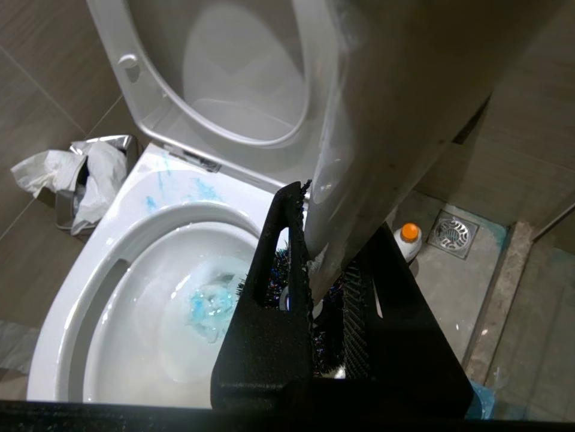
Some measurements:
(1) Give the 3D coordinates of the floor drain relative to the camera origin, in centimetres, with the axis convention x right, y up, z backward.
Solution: [43.3, -4.1, -98.0]
